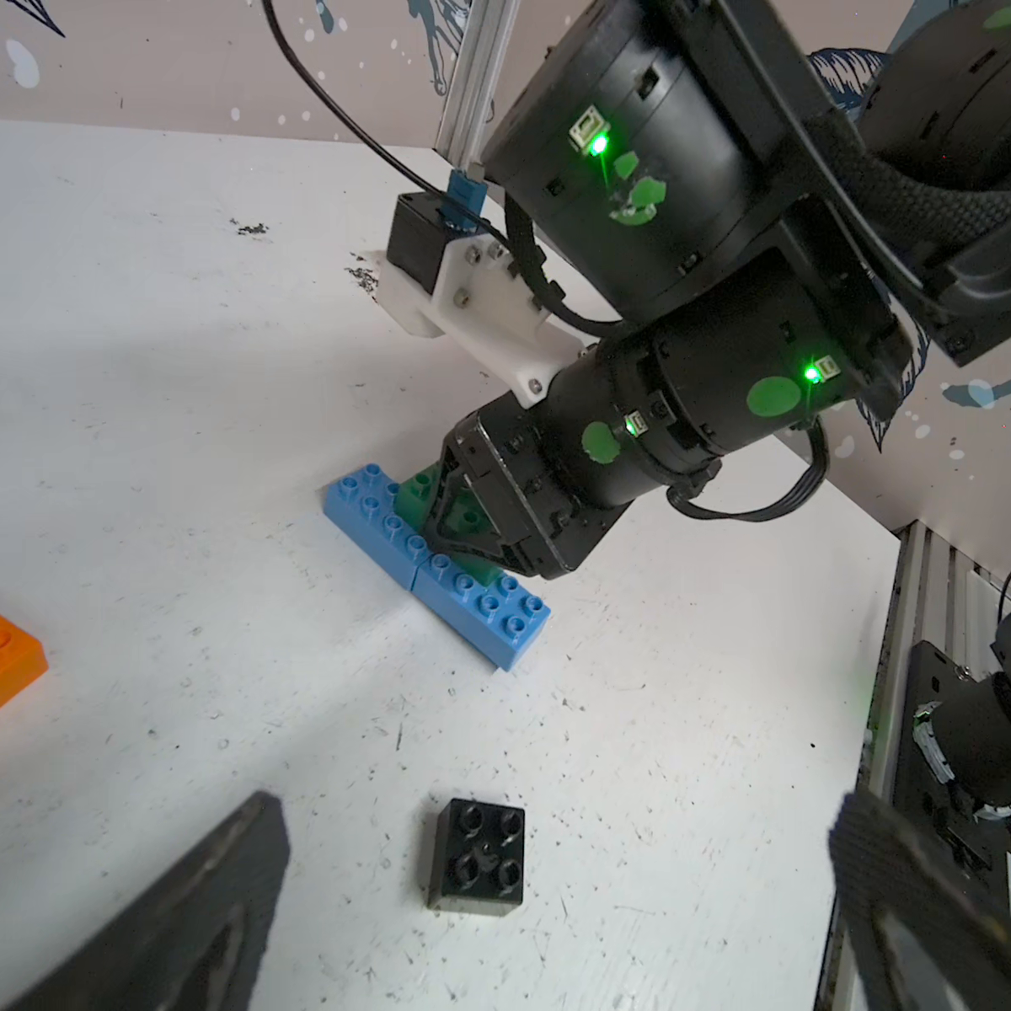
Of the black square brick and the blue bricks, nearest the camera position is the black square brick.
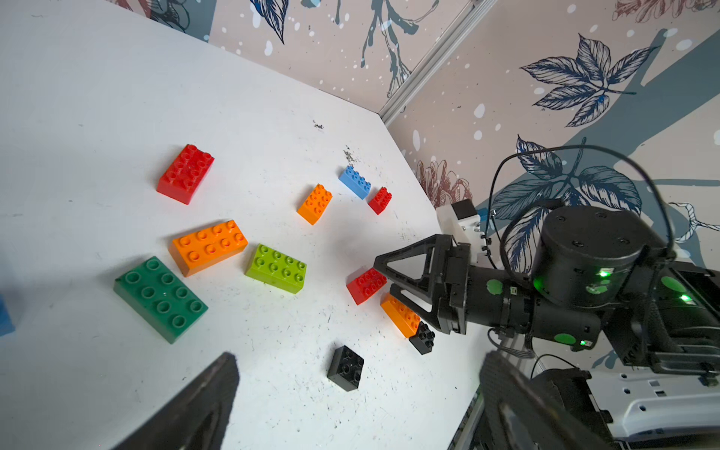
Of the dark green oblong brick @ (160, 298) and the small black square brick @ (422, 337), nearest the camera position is the dark green oblong brick.
